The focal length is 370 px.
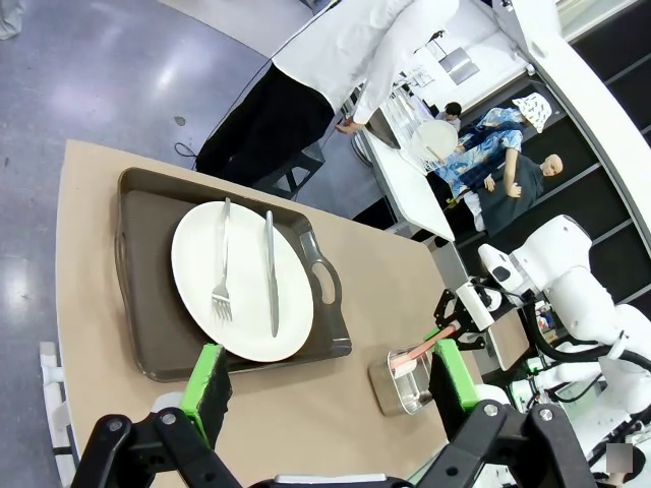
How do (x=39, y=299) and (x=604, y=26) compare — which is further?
(x=604, y=26)

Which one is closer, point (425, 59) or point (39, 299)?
point (39, 299)

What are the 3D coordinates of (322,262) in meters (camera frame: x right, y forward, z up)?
(-0.003, 0.695, -0.025)

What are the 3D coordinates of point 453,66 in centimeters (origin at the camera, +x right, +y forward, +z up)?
(171.2, 430.2, 243.6)

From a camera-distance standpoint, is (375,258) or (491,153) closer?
(375,258)

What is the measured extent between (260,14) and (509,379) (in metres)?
3.83

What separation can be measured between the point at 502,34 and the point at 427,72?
124.6cm

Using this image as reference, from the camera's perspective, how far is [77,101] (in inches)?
48.53

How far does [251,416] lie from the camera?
1.438 ft

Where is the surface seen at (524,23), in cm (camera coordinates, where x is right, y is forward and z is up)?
(216.8, 305.9, 245.0)

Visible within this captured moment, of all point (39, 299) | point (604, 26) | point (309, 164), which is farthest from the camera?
point (604, 26)

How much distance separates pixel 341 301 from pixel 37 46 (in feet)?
5.79

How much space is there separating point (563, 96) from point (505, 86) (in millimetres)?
820

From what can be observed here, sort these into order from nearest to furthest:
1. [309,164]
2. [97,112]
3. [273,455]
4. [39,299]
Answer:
[273,455] < [39,299] < [97,112] < [309,164]

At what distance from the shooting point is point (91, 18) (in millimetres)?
1458

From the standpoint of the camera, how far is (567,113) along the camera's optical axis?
3.68 meters

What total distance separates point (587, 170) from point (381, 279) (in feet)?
13.62

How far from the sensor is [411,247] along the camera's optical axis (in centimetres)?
117.1

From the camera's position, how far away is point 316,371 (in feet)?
1.88

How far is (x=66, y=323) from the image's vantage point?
1.034 feet

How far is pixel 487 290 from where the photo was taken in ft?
1.77

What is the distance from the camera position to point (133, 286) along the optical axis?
39.9cm

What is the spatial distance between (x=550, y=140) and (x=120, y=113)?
455.4cm
